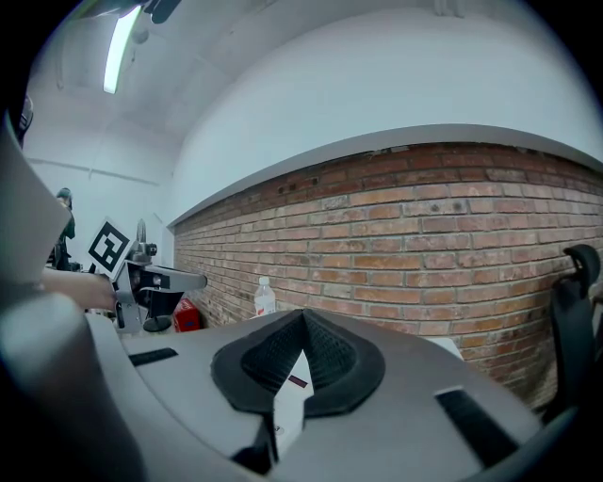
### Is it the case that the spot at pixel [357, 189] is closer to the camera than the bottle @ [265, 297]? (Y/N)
N

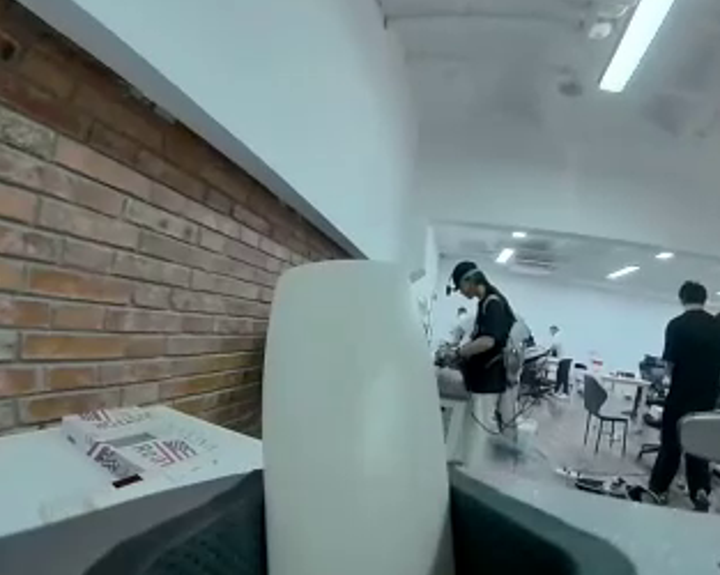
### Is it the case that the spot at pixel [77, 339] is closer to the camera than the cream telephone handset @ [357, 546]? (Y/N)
N

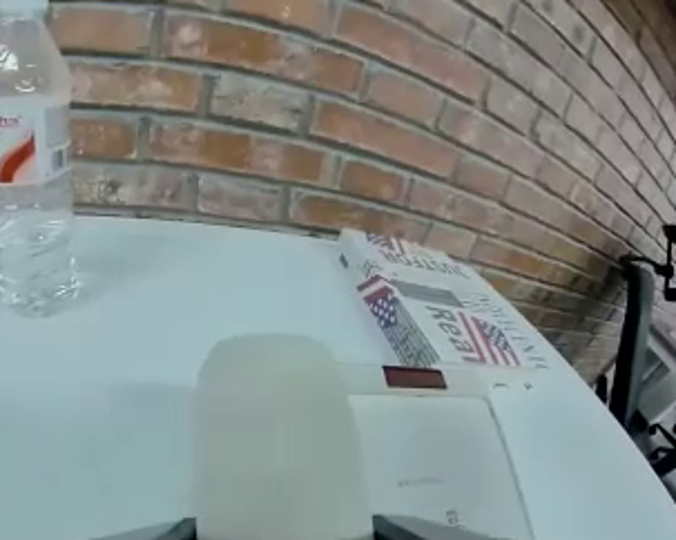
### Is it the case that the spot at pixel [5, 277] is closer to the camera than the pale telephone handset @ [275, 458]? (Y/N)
N

